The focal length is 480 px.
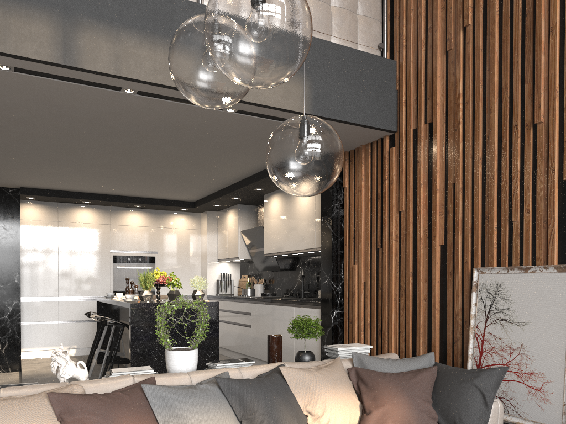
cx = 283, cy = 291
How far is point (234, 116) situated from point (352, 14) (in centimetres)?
135

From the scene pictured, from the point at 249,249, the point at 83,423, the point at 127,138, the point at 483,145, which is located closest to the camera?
the point at 83,423

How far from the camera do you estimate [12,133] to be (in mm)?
4221

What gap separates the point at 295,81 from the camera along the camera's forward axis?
3.66 metres

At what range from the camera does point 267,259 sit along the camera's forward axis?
274 inches

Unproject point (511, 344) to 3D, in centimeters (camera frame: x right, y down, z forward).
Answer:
(148, 35, 312)

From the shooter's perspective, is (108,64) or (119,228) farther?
(119,228)

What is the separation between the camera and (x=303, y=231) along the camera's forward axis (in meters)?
5.66

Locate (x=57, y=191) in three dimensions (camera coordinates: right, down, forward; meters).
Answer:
(-3.15, -1.38, 6.76)

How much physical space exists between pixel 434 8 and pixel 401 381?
113 inches

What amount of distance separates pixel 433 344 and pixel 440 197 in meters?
1.13

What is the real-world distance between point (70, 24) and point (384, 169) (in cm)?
262

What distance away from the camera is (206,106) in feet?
4.36

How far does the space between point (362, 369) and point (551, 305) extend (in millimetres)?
1213

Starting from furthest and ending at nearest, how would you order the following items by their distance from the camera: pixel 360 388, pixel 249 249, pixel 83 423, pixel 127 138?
pixel 249 249
pixel 127 138
pixel 360 388
pixel 83 423

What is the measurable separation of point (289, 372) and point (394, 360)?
839mm

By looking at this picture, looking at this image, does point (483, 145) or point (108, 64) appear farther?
point (483, 145)

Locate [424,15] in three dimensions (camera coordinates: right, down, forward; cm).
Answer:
(113, -220, 387)

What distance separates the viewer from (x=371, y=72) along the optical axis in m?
4.00

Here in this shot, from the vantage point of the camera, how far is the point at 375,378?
3100 mm

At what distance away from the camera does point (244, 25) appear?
962mm

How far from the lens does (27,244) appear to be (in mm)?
6994

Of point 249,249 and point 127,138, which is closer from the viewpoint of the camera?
point 127,138
